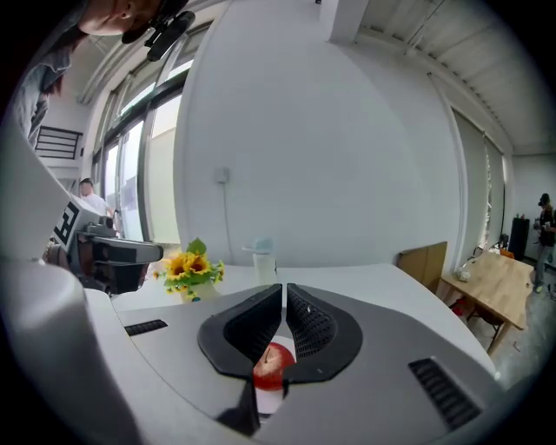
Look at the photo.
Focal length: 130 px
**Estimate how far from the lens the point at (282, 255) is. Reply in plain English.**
The camera is separated from the point at (282, 255) by 73.8 cm.

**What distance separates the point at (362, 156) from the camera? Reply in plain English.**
The distance from the camera to the point at (362, 156) is 62.9 cm.

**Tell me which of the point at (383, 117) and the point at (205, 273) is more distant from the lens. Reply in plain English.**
Of the two, the point at (383, 117) and the point at (205, 273), the farther is the point at (383, 117).

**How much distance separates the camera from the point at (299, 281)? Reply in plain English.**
Along the camera's viewing axis, the point at (299, 281) is 49.4 cm out.

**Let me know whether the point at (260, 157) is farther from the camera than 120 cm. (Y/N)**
N

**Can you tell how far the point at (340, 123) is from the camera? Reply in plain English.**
By my estimate, the point at (340, 123) is 61.0 cm from the camera.

